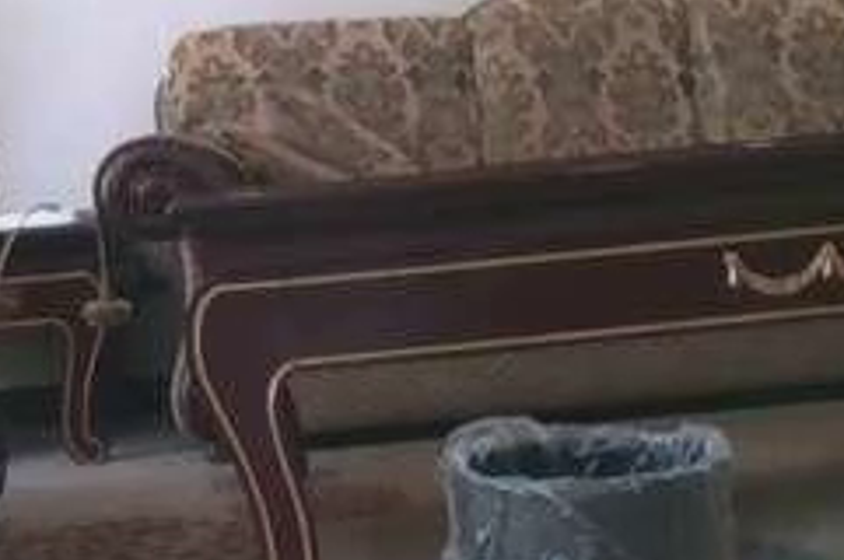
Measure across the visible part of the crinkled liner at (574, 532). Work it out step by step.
Actual span ≈ 21.7 cm
Edges: (448, 530), (731, 536)
Span in pixels = sqrt((731 - 448)^2 + (536 - 530)^2) = 283 px
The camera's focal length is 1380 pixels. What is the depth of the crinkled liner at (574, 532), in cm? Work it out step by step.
Depth = focal length * actual span / span in pixels = 1380 * 21.7 / 283 = 105.8 cm
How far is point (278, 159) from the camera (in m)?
2.836
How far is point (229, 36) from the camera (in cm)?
335.3
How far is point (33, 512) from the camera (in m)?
2.442
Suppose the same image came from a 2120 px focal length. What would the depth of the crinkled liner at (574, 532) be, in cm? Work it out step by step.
Depth = focal length * actual span / span in pixels = 2120 * 21.7 / 283 = 162.6 cm
